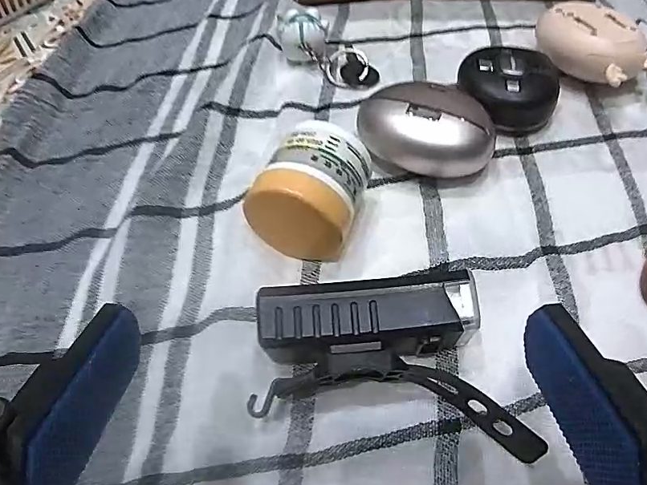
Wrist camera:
**Question:** Is the measured width of the yellow-lidded jar below 7cm?
**Answer:** yep

**Question:** In terms of the image's left and right, which way does the yellow-lidded jar go to reach the black round case located at (518,84)?
**Answer:** right

**Question:** relative to the black round case located at (518,84), is the yellow-lidded jar down or up in the photo
**Answer:** down

